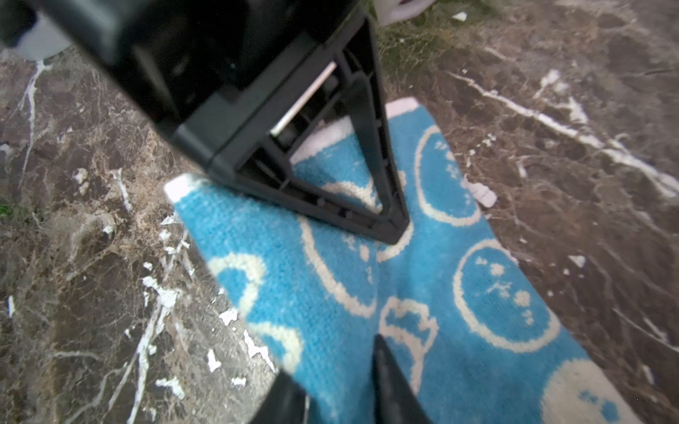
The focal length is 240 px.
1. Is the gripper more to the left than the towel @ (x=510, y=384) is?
Yes.
